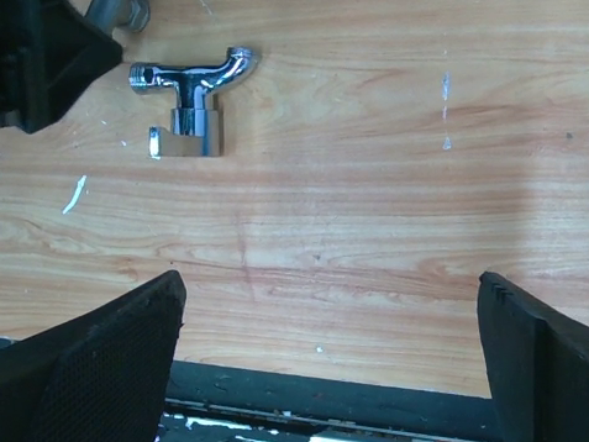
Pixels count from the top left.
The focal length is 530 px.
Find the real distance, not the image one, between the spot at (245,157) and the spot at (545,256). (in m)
0.187 m

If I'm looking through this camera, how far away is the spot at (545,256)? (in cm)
27.8 cm

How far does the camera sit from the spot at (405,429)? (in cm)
33.0 cm

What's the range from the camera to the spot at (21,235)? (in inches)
16.1 in

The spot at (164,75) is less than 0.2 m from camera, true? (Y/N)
N

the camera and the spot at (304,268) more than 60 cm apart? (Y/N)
N

